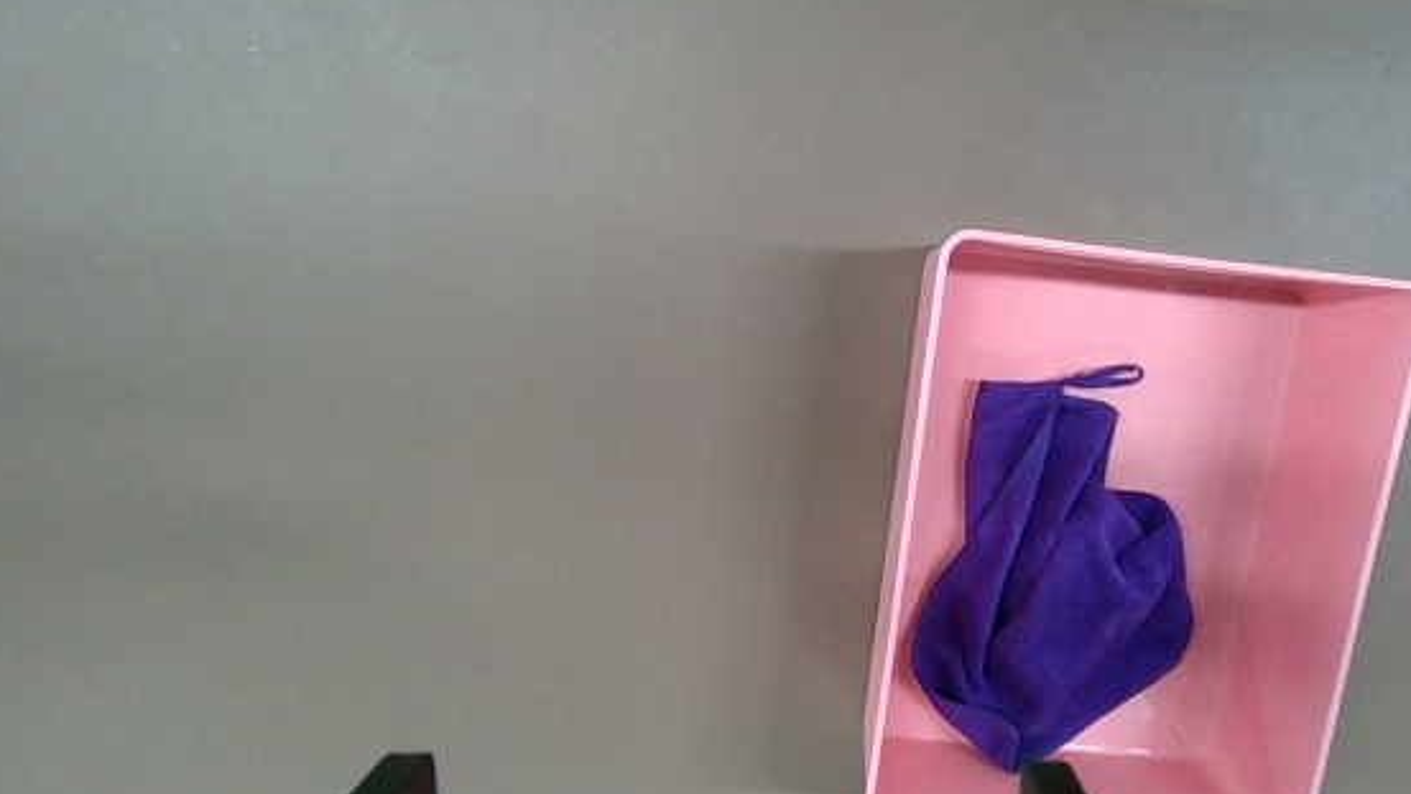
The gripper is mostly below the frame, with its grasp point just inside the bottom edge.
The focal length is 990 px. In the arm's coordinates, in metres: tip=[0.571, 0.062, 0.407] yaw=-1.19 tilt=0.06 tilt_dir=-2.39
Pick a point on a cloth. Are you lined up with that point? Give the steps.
Cloth: pixel (1057, 603)
Spot straight below the gripper: (763, 405)
Offset right in the image ≈ 0.168 m
Offset up in the image ≈ -0.117 m
Image right, in the arm's axes = (cos(yaw), sin(yaw)) = (cos(-1.19), sin(-1.19)) = (0.372, -0.928)
Image up, in the arm's axes = (-sin(yaw), cos(yaw)) = (0.928, 0.372)
Move = offset right × image right + offset up × image up = 0.168 × (0.372, -0.928) + (-0.117) × (0.928, 0.372) = (-0.046, -0.199) m
Target = tip + move = (0.571, 0.062) + (-0.046, -0.199) = (0.525, -0.137) m
Distance to move = √((-0.046)² + (-0.199)²) = 0.204 m
Lined up (within 0.02 m)? 0.204 ≥ 0.02, so no
